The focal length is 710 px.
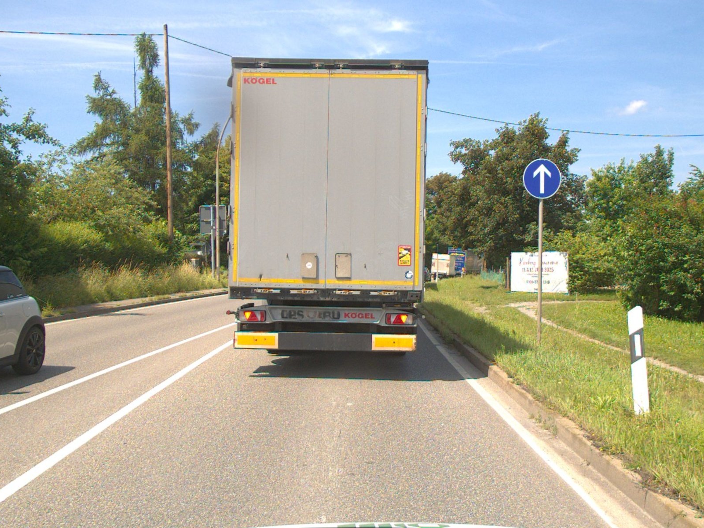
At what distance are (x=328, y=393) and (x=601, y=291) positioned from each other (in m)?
25.2

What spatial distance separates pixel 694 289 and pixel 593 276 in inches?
473

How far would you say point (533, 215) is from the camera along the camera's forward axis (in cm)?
3630

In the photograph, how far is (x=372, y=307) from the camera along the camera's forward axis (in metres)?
11.6

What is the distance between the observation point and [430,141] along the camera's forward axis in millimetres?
9340

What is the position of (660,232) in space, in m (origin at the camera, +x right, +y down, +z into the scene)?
(8.60, -0.83, 19.75)

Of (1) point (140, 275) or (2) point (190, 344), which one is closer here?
(2) point (190, 344)

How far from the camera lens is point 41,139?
59.4 ft

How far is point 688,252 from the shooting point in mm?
18807

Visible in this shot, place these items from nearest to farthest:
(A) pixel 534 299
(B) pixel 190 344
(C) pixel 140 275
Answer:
(B) pixel 190 344
(C) pixel 140 275
(A) pixel 534 299

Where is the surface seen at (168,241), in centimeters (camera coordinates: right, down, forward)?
(-888, -105, 3445)

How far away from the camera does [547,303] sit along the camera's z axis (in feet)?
82.8

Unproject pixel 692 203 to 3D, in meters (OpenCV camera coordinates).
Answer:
(9.30, -1.57, 19.33)

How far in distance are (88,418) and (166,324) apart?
10.3 m

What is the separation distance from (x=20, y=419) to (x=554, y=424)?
504 cm

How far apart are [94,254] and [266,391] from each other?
709 inches

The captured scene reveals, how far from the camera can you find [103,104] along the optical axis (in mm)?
40303

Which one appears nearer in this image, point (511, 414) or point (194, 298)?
point (511, 414)

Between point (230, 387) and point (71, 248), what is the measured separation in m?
16.1

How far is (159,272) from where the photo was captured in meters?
30.7

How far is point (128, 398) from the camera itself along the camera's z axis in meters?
7.83

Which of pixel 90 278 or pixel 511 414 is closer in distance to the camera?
pixel 511 414

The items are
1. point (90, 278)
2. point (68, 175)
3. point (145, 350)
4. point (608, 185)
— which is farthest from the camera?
point (608, 185)
